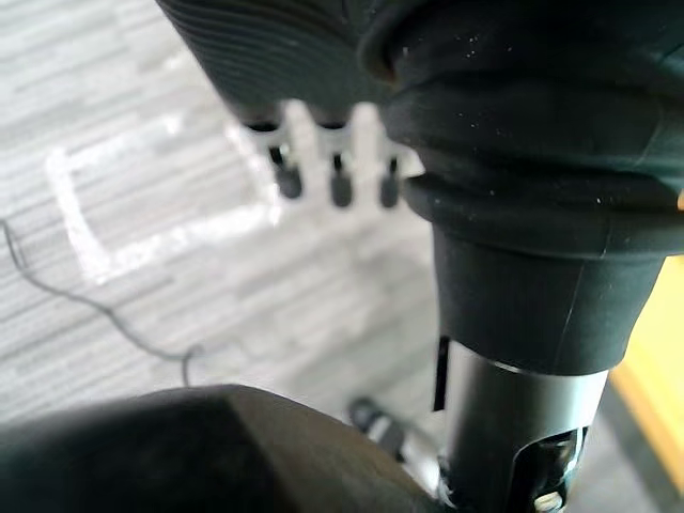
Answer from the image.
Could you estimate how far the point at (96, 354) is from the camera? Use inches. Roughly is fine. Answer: 23 inches
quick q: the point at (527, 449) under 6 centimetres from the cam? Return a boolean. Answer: False
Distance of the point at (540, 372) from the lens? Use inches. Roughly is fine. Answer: 3 inches
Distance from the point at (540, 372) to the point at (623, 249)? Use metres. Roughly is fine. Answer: 0.03 metres
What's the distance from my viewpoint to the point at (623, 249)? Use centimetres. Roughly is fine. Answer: 6 centimetres
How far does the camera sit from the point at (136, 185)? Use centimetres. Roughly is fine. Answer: 68 centimetres
